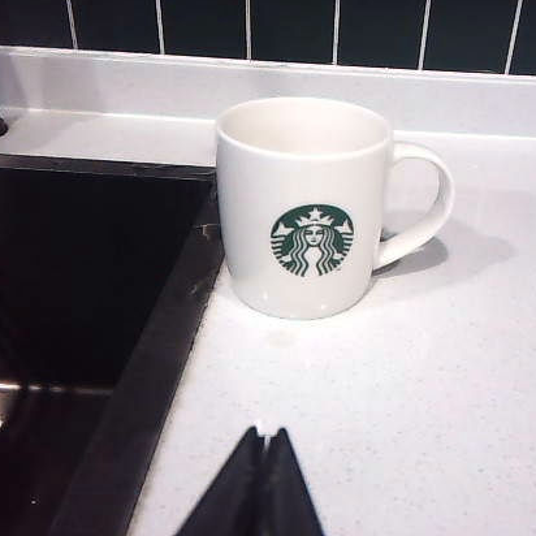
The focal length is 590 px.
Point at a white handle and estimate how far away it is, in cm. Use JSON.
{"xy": [409, 240], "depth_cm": 32.8}
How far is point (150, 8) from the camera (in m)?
0.517
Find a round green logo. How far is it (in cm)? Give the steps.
Location: (311, 237)
Endpoints: (271, 240), (351, 240)
Span in pixels = 351 - 271 = 80 px
Physical span ~ 3.8 cm
Depth = focal length * physical span / span in pixels = 590 * 3.8 / 80 = 28.0 cm
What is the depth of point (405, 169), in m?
0.476
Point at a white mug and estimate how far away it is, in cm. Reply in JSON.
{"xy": [305, 164], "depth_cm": 25.3}
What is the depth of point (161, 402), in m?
0.243
